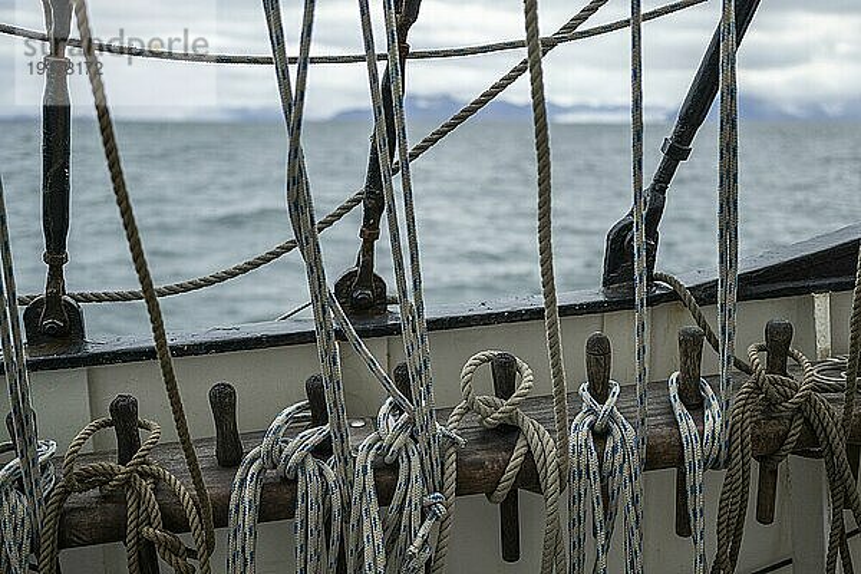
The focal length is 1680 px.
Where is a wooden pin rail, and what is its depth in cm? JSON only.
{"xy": [474, 465], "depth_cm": 307.1}
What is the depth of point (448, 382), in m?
3.54
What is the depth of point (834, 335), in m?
3.73
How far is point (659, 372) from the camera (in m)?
3.68
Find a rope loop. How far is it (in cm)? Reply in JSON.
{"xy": [492, 403], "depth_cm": 313.3}
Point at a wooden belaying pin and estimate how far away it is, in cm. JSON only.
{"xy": [690, 403], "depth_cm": 325.6}
